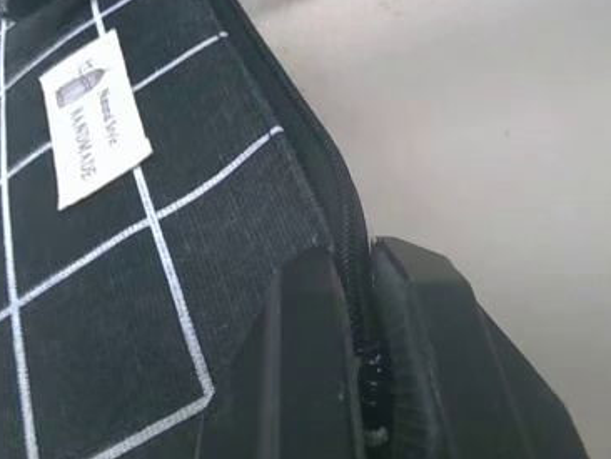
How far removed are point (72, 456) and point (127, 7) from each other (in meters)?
0.12

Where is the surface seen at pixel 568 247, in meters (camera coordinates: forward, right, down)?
(0.104, 0.041, 0.003)

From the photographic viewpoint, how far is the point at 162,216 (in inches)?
5.00

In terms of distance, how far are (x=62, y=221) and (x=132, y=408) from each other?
0.169 feet

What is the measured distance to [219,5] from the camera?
16.1 centimetres

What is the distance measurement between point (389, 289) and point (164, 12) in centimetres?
11.0

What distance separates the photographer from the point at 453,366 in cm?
6.7

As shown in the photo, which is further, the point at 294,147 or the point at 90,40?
the point at 90,40

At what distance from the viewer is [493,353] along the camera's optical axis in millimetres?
72

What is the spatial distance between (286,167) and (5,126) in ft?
0.31

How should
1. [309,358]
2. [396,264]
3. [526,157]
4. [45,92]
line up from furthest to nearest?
1. [45,92]
2. [526,157]
3. [396,264]
4. [309,358]

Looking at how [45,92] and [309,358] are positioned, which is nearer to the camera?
[309,358]

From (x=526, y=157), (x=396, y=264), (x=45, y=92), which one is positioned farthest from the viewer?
(x=45, y=92)

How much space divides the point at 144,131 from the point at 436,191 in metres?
0.07

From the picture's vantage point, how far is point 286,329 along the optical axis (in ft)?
0.23

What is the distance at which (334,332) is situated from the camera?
0.07 metres

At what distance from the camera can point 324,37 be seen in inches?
6.00

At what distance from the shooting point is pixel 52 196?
0.486ft

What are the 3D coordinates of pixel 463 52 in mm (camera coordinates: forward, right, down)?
(133, 32, -36)

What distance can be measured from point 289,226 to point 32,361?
2.29 inches

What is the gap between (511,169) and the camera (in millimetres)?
115

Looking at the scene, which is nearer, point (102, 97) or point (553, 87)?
point (553, 87)

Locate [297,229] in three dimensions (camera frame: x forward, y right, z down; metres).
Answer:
(0.111, -0.001, 0.000)
